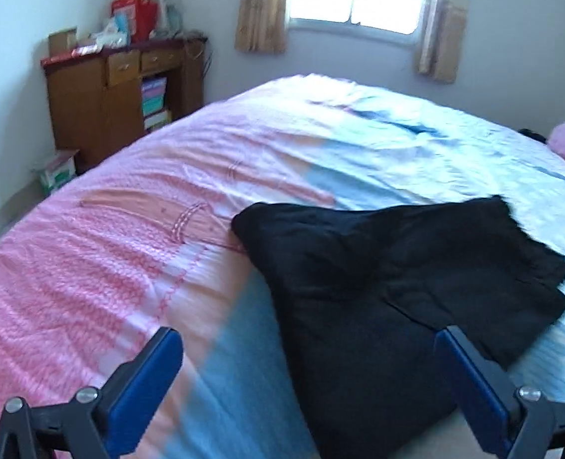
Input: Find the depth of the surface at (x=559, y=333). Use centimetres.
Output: 20.4cm, roughly.
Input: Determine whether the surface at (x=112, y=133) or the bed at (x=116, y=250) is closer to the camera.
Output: That's the bed at (x=116, y=250).
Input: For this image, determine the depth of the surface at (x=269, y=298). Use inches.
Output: Depth: 9.2in.
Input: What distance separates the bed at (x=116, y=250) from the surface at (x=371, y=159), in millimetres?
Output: Straight line: 394mm.
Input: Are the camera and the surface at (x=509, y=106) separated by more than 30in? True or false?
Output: True
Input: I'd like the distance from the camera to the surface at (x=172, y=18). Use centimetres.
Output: Maybe 190.4cm.
